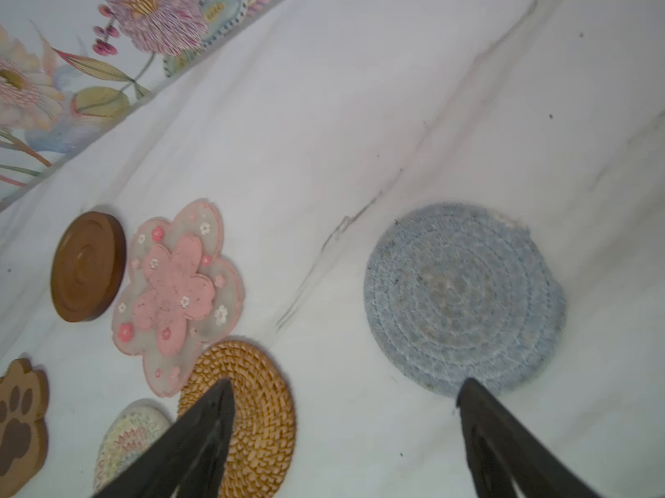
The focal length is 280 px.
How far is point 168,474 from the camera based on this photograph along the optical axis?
0.216 feet

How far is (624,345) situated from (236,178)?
27.4cm

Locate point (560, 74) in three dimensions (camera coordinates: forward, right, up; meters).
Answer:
(0.156, 0.136, 0.098)

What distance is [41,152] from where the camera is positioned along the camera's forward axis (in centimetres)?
40.4

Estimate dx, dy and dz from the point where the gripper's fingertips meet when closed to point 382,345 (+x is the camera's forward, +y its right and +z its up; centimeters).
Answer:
(8.3, 2.9, -1.1)

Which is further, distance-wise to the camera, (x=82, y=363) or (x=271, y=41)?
(x=82, y=363)

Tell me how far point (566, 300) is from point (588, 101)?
107 millimetres

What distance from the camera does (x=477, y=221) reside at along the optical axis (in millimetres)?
166

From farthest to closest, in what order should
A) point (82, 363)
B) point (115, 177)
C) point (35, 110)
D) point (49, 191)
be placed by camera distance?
point (49, 191), point (35, 110), point (115, 177), point (82, 363)

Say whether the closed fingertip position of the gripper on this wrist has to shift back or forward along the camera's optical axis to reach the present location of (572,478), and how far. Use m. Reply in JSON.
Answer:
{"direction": "back", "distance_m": 0.040}

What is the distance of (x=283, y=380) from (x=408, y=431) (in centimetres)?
8.7

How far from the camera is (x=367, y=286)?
0.616 ft

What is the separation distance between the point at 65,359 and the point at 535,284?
43.5 cm

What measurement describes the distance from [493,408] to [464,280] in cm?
9.8

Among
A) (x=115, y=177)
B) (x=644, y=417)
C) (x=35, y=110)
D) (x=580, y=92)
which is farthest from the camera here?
(x=35, y=110)

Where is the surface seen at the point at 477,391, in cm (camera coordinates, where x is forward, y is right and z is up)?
(8.4, 4.4, -4.0)

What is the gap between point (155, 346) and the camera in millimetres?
258

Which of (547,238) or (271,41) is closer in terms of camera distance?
(547,238)

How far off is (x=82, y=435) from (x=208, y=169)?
0.880ft

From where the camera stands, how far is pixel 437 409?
0.535ft

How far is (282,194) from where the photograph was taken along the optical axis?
22.4 centimetres

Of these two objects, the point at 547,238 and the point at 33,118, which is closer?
the point at 547,238

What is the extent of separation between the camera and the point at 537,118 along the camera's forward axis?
15.9 cm

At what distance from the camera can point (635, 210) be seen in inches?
5.37

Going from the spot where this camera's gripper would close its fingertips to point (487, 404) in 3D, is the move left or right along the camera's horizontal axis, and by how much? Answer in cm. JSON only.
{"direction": "right", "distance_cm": 4.1}

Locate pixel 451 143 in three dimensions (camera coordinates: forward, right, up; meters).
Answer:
(0.177, 0.078, 0.065)

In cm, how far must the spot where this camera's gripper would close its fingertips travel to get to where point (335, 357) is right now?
9.7
